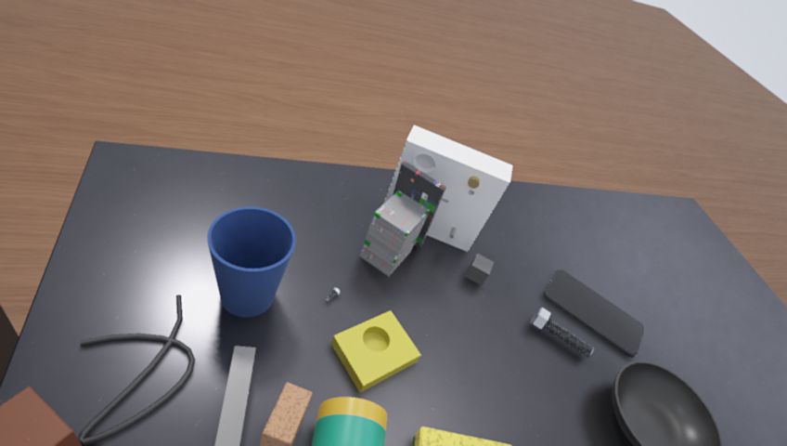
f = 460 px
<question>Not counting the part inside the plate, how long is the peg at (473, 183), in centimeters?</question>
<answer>approx. 0.7 centimeters</answer>
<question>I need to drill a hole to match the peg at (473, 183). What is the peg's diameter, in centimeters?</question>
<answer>approx. 1.4 centimeters</answer>
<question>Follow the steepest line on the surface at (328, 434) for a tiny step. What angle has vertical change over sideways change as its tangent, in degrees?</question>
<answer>approx. 43°</answer>
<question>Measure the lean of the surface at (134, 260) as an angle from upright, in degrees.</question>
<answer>approx. 90°</answer>
